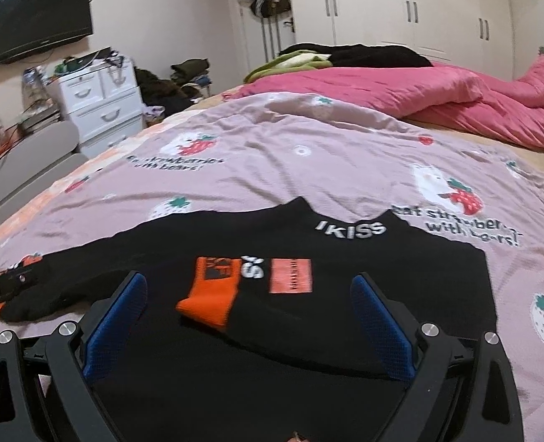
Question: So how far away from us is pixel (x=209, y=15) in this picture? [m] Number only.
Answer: 2.189

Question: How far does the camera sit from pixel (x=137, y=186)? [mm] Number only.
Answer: 443

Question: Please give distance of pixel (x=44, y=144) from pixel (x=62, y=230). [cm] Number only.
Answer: 99.2

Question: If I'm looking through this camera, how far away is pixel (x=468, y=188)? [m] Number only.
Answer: 0.389

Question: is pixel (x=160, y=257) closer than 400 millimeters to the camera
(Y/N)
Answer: Y.

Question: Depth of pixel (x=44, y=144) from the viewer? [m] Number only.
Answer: 0.859

